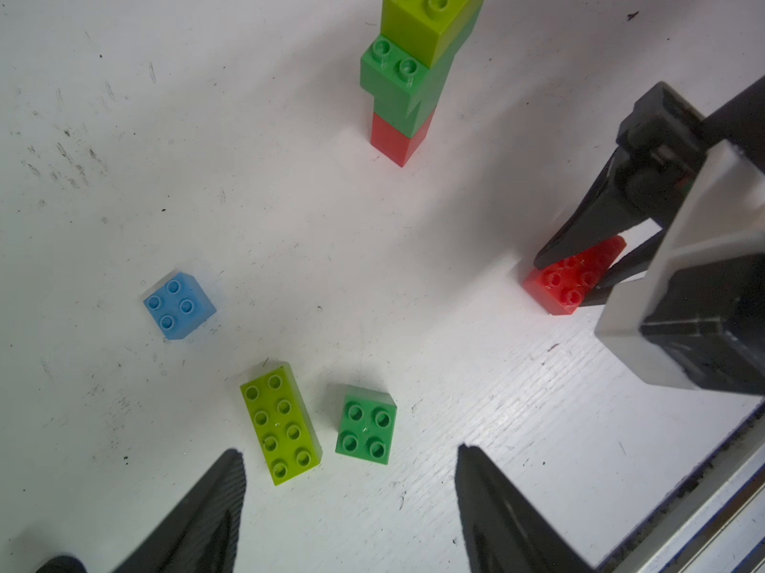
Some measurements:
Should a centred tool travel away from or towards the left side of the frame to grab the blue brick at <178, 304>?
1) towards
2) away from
1
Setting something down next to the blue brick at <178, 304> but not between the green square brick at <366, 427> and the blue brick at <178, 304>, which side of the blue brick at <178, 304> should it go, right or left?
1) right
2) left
2
